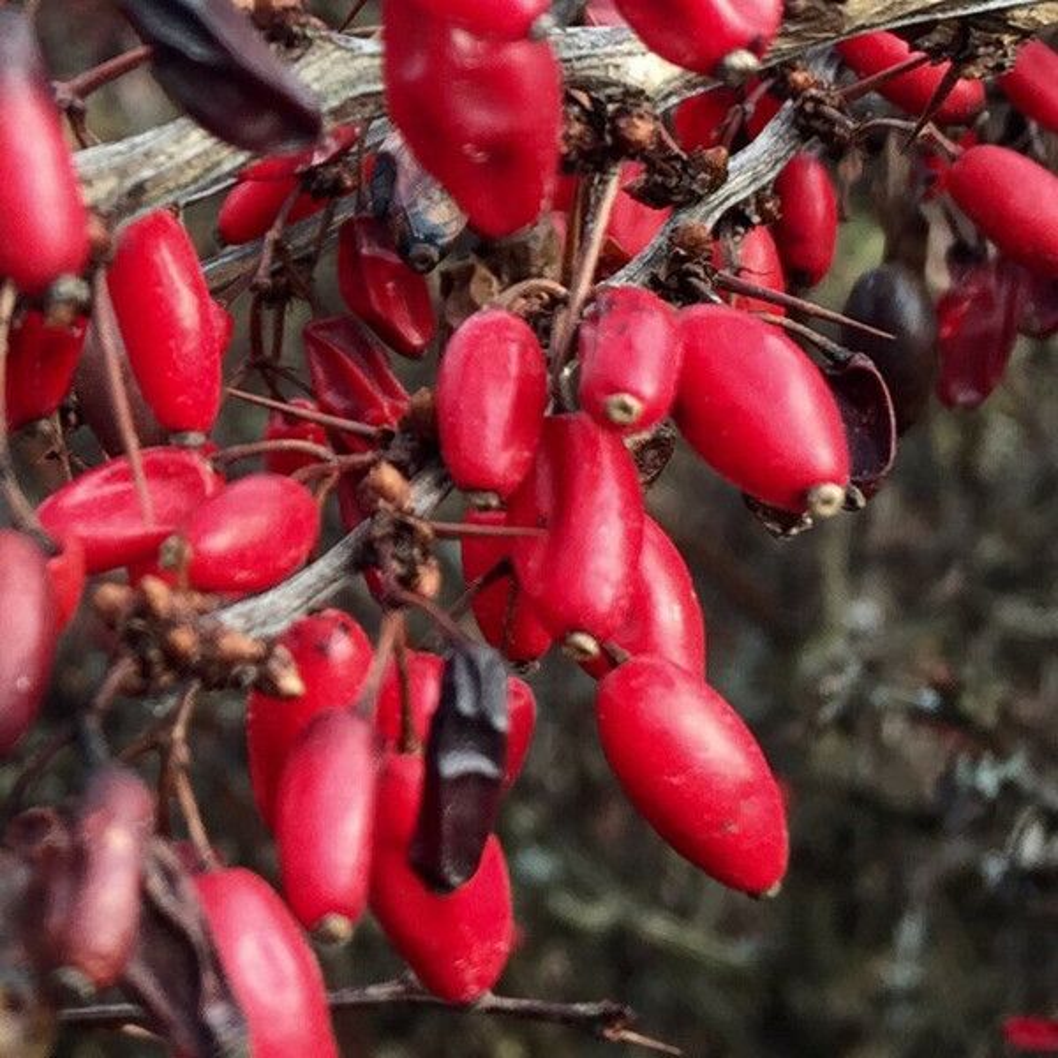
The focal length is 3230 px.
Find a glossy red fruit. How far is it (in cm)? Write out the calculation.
Pixel: (448, 916)
Opposite edges: (387, 759), (480, 995)
Size in the image = √((480 − 387)² + (995 − 759)²) = 254 px
Actual size ≈ 1.1 cm
Depth = focal length × actual size / size in the image = 3230 × 1.1 / 254 = 14.0 cm
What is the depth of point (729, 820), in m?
0.135
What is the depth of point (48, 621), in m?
0.118
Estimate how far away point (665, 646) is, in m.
0.139
